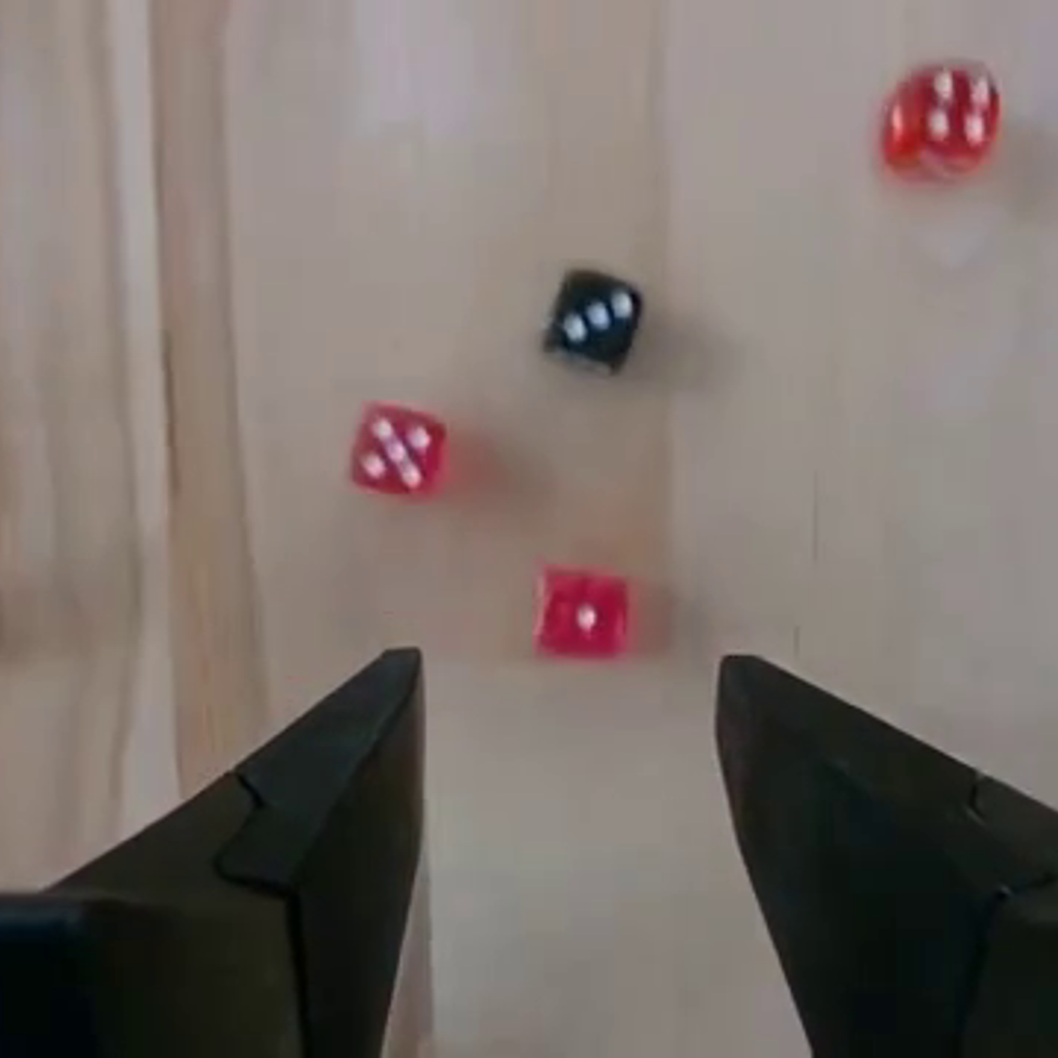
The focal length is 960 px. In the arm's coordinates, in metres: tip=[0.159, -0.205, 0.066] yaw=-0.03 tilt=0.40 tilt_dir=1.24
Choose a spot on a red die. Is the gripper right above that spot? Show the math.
Red die: at (583, 612)
Where the gripper would land: (493, 655)
Error right in the image ≈ 0.016 m
Error up in the image ≈ 0.008 m
Image right, in the arm's axes = (cos(yaw), sin(yaw)) = (cos(-0.03), sin(-0.03)) = (1.000, -0.030)
Image up, in the arm's axes = (-sin(yaw), cos(yaw)) = (0.030, 1.000)
Move = error right × image right + error up × image up = 0.016 × (1.000, -0.030) + 0.008 × (0.030, 1.000) = (0.016, 0.008) m
Goal = tip + move = (0.159, -0.205) + (0.016, 0.008) = (0.175, -0.197) m
Distance to move = √(0.016² + 0.008²) = 0.018 m
Lined up (within 0.02 m)? 0.018 < 0.02, so yes
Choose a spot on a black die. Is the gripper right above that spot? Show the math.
Black die: at (595, 318)
Where the gripper would land: (493, 655)
Error right in the image ≈ 0.015 m
Error up in the image ≈ 0.057 m
Image right, in the arm's axes = (cos(yaw), sin(yaw)) = (cos(-0.03), sin(-0.03)) = (1.000, -0.030)
Image up, in the arm's axes = (-sin(yaw), cos(yaw)) = (0.030, 1.000)
Move = error right × image right + error up × image up = 0.015 × (1.000, -0.030) + 0.057 × (0.030, 1.000) = (0.017, 0.057) m
Goal = tip + move = (0.159, -0.205) + (0.017, 0.057) = (0.176, -0.148) m
Distance to move = √(0.017² + 0.057²) = 0.059 m
Lined up (within 0.02 m)? 0.059 ≥ 0.02, so no
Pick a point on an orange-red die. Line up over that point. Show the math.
Orange-red die: at (941, 121)
Where the gripper would land: (493, 655)
Error right in the image ≈ 0.075 m
Error up in the image ≈ 0.092 m
Image right, in the arm's axes = (cos(yaw), sin(yaw)) = (cos(-0.03), sin(-0.03)) = (1.000, -0.030)
Image up, in the arm's axes = (-sin(yaw), cos(yaw)) = (0.030, 1.000)
Move = error right × image right + error up × image up = 0.075 × (1.000, -0.030) + 0.092 × (0.030, 1.000) = (0.078, 0.090) m
Goal = tip + move = (0.159, -0.205) + (0.078, 0.090) = (0.237, -0.115) m
Distance to move = √(0.078² + 0.090²) = 0.119 m
Lined up before moving (within 0.02 m)? 0.119 ≥ 0.02, so no
